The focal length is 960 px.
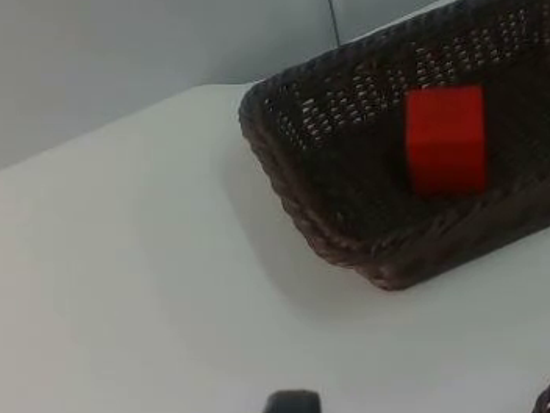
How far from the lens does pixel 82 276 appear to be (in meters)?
0.673

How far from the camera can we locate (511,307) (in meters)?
0.574

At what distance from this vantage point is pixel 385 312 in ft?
1.949

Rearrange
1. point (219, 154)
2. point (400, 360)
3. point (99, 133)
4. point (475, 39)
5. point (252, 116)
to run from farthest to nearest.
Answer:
1. point (99, 133)
2. point (219, 154)
3. point (475, 39)
4. point (252, 116)
5. point (400, 360)

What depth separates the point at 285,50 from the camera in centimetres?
81.4

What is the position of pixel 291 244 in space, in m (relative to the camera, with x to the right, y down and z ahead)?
(0.011, 0.026, 0.650)

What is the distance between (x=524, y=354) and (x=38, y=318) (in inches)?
12.57

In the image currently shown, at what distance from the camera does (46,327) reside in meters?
0.647

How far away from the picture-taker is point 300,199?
57.5 centimetres

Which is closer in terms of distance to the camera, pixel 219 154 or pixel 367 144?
pixel 367 144

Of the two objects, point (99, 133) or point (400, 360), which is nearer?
point (400, 360)

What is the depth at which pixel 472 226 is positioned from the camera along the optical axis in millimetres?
549

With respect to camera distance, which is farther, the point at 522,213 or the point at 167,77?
the point at 167,77

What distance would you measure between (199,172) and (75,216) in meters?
0.095

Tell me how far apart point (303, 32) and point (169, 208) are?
21.0cm

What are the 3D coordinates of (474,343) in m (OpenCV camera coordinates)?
(0.118, 0.081, 0.563)

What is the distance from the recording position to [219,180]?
71.0 centimetres

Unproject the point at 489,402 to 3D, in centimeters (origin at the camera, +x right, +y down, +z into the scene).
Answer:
(12.0, 11.0, 53.3)

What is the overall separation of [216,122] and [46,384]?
24.7 centimetres

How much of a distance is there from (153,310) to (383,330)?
15.5 cm

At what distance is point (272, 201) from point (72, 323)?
158mm

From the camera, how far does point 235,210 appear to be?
686mm

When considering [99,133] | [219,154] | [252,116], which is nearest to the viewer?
[252,116]
